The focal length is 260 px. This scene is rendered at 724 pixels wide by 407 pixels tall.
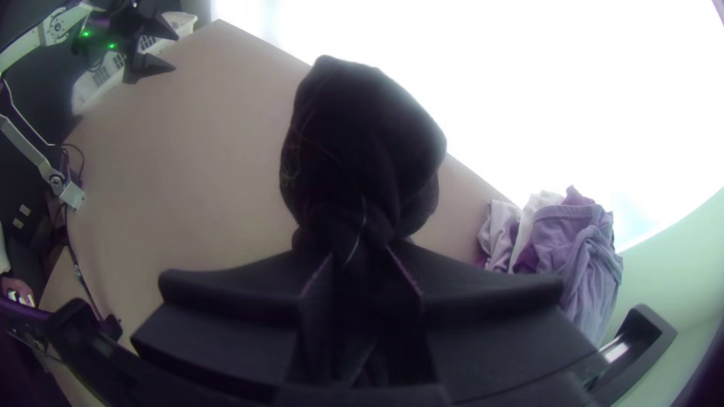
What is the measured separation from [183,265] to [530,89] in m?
0.735

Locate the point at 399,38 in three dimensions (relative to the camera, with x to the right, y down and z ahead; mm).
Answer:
(86, -315, 547)

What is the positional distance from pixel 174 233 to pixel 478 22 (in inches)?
27.40

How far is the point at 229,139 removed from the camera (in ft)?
1.538

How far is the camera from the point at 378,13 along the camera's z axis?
0.529 m

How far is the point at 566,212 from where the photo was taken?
0.290 metres

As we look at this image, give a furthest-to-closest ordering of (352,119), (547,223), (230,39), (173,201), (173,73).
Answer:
(230,39), (173,73), (173,201), (547,223), (352,119)

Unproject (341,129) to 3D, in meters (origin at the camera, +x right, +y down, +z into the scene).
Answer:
(-0.008, -0.016, 0.093)

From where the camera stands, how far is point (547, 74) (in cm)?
38.9

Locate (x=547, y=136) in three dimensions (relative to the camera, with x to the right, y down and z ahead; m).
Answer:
(0.419, -0.082, 0.473)

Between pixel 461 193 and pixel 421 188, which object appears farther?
pixel 461 193

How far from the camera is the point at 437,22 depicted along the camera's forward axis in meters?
0.469

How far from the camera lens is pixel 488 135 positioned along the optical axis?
57.6cm

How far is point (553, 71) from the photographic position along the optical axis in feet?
1.237

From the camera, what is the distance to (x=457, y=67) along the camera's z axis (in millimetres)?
514

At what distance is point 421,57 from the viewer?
0.550 m

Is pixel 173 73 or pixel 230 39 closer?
pixel 173 73

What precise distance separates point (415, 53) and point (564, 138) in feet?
1.308

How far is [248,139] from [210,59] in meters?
0.334

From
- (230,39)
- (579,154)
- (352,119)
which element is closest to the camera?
(352,119)

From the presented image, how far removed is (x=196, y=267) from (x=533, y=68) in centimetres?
71.7

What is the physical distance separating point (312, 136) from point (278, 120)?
45.3 cm
